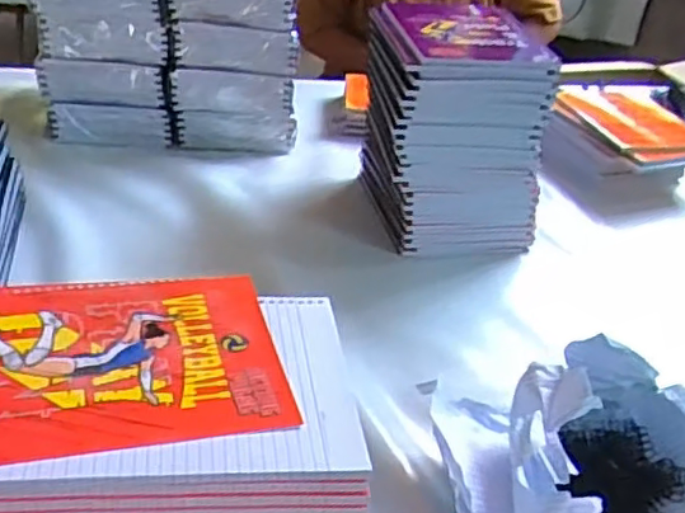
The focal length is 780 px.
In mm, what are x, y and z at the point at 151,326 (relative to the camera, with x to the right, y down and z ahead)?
(-116, 43, 466)

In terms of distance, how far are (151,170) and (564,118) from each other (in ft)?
2.062

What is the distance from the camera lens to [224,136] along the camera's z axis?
1.086m

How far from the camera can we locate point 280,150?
110.7 cm

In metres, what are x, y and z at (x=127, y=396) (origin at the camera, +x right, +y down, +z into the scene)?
(-0.115, 0.075, 0.412)

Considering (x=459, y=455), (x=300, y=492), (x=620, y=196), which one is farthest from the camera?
(x=620, y=196)

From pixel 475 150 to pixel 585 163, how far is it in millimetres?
393

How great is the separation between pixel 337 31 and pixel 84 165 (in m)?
0.823

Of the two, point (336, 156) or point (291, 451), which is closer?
point (291, 451)

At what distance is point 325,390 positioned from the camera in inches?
17.17

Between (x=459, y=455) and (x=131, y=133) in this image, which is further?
(x=131, y=133)

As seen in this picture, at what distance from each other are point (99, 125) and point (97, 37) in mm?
120

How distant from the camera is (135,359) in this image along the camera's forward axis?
1.435ft

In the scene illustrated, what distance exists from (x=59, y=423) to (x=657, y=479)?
0.451 metres

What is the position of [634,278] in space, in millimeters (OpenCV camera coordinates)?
(387, 29, 1050)

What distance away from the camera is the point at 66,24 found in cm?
99.1

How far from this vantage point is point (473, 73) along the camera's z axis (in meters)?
0.815

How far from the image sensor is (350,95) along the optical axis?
120.6 centimetres

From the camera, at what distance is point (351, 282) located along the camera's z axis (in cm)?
84.8

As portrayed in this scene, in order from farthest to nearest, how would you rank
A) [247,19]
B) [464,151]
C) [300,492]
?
[247,19], [464,151], [300,492]

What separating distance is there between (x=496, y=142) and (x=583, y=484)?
388 millimetres

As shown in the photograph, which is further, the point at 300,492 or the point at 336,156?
the point at 336,156

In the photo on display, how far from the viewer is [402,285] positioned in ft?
2.831
